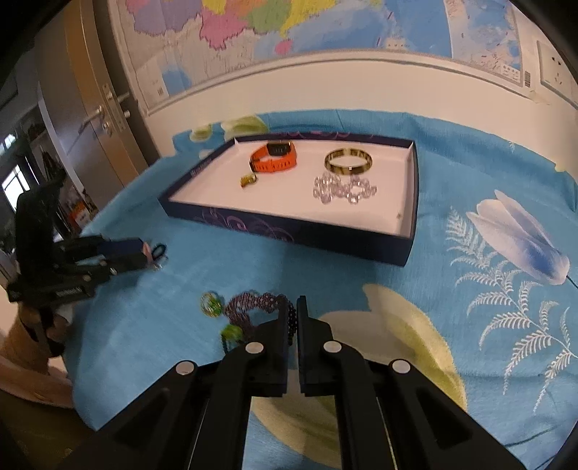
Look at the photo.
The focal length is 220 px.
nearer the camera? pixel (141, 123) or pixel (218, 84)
Pixel (218, 84), it seems.
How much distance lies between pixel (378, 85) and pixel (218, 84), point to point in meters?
Somewhere around 0.328 m.
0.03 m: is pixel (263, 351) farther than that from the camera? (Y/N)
Y
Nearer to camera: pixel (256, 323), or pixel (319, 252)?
Pixel (256, 323) is nearer.
